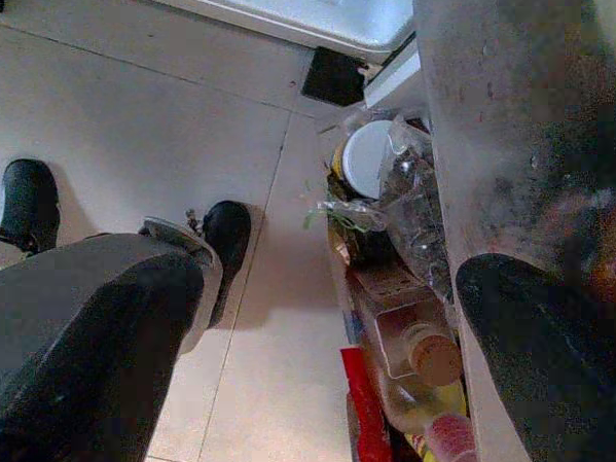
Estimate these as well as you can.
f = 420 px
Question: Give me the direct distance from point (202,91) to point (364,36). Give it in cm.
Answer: Best guess: 23.5 cm.

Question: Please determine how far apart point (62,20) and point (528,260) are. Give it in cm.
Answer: Roughly 65.5 cm.

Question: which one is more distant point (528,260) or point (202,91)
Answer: Farther: point (202,91)

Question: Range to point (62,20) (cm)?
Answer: Somewhere near 55.1 cm.

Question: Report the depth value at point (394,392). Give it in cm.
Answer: It's 37.4 cm away.

